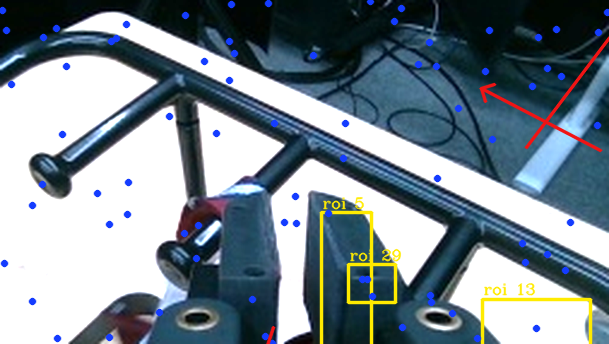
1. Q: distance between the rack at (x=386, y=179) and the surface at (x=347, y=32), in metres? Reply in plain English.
My estimate is 1.62 m.
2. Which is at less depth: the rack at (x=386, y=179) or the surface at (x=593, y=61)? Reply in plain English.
The rack at (x=386, y=179) is closest.
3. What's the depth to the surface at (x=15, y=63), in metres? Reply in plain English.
0.15 m, roughly.
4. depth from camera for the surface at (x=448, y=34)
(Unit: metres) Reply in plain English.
That's 1.88 m.
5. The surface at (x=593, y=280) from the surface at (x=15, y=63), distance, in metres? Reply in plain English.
Around 0.16 m, point to point.
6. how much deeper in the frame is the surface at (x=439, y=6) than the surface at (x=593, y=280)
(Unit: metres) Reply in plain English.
It's 1.73 m deeper.
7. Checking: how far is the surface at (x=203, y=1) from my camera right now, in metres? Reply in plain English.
The depth is 1.46 m.
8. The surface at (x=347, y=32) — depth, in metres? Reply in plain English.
Maybe 1.68 m.
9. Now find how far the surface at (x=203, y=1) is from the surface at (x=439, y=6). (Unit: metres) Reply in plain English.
Straight line: 0.82 m.
